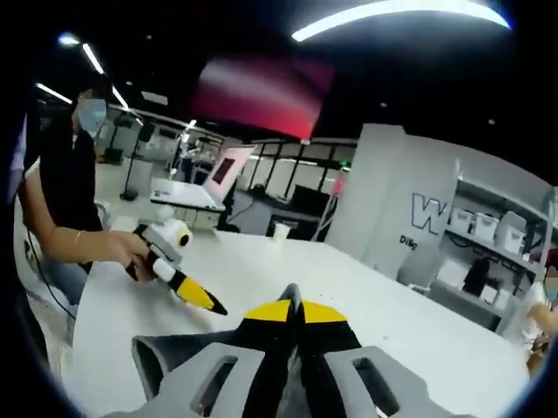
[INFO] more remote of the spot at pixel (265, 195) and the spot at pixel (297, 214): The spot at pixel (265, 195)
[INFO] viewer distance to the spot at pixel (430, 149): 204 cm
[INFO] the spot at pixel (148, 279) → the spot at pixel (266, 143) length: 623 cm
